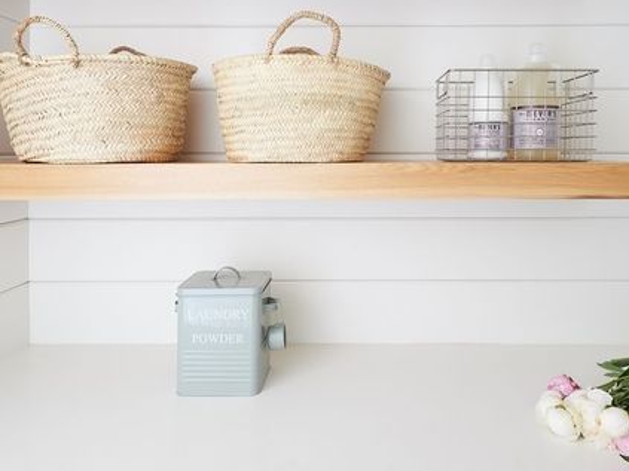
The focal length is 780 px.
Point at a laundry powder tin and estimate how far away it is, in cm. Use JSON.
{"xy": [226, 332], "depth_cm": 148.7}
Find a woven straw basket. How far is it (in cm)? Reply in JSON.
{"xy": [298, 103], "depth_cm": 143.5}
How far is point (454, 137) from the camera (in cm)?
166.0
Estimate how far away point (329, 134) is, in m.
1.46
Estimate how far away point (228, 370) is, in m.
1.49
